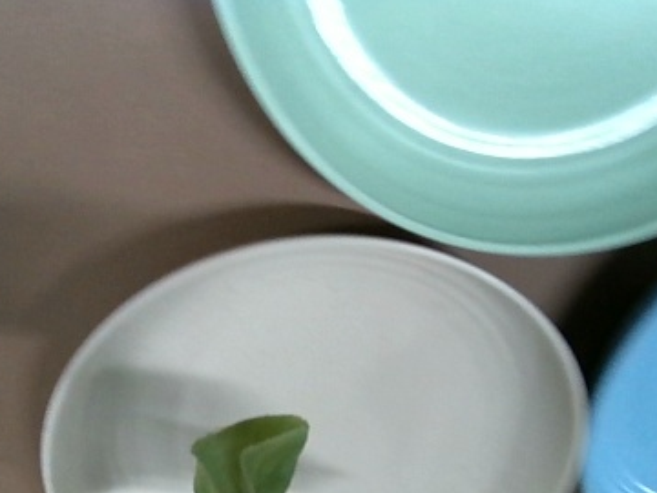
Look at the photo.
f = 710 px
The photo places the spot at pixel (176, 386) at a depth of 25 cm.
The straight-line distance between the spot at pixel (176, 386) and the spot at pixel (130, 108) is 10 cm.
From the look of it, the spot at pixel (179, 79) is 21 cm from the camera.
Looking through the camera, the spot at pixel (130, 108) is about 21 cm away.
